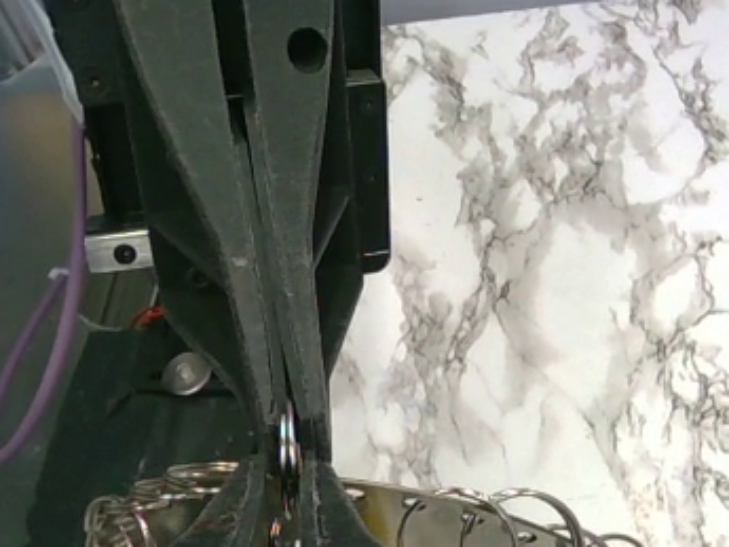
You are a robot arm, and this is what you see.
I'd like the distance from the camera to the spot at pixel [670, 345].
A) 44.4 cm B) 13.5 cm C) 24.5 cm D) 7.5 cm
A
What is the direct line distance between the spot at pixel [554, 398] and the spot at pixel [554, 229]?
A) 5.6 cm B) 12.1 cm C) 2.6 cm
B
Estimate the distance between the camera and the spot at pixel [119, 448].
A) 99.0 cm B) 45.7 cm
B
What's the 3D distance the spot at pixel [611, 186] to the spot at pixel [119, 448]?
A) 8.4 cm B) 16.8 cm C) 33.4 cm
C
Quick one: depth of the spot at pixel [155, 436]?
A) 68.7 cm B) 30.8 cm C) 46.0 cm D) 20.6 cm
C
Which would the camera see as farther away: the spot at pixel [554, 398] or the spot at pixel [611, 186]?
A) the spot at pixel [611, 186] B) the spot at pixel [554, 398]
A
